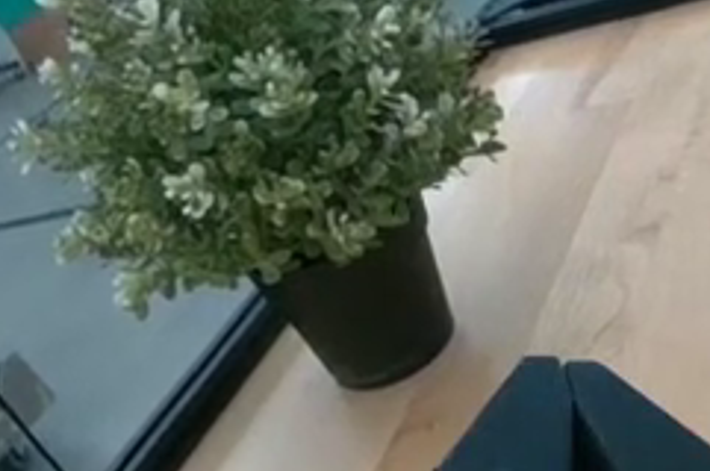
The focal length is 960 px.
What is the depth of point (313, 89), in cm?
34.7
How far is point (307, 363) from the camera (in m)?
0.496
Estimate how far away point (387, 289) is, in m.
0.420
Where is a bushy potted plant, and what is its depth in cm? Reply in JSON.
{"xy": [257, 122], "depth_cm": 33.8}
